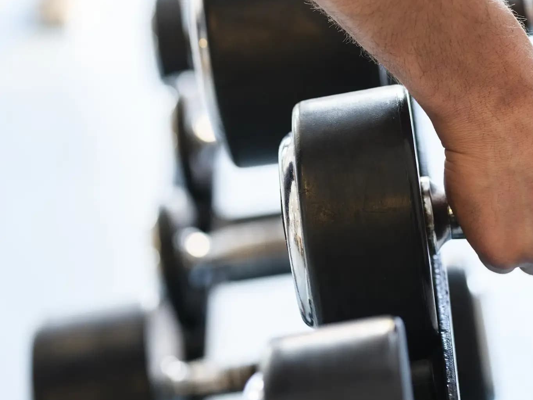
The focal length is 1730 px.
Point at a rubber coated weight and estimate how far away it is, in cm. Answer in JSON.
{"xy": [361, 214], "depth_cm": 73.8}
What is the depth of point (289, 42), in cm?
88.2
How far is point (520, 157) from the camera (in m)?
0.790
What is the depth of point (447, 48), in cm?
78.3
